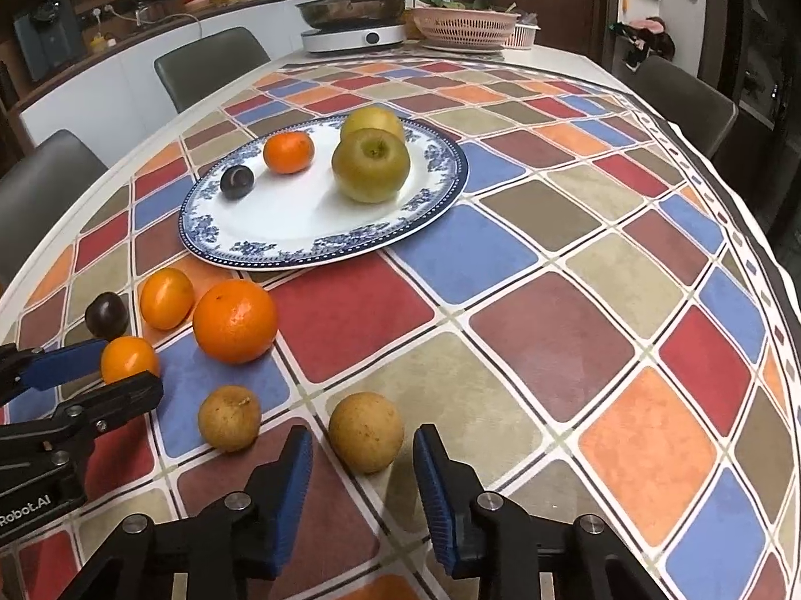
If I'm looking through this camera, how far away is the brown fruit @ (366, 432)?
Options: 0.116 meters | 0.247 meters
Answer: 0.116 meters
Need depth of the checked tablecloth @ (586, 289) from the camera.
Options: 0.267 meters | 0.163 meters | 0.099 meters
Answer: 0.163 meters
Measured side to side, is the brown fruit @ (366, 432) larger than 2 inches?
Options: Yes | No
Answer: No
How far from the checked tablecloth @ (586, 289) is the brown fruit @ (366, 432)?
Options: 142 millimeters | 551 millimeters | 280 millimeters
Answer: 142 millimeters
